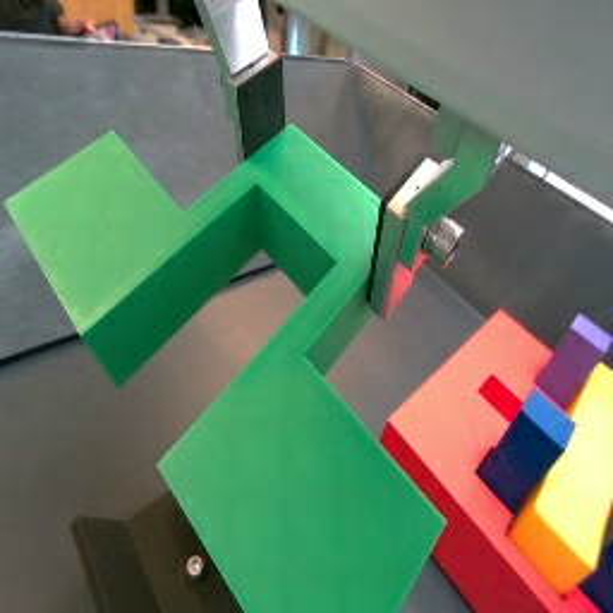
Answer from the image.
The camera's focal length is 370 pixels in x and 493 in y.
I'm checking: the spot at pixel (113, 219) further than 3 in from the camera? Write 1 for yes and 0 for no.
1
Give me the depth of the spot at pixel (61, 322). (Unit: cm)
32.3 cm
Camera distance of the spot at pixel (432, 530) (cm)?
9.4 cm
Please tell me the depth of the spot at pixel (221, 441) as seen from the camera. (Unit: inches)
4.1 in
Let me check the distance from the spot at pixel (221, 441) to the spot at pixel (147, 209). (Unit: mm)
75 mm
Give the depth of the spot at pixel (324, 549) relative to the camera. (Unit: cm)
9.2 cm
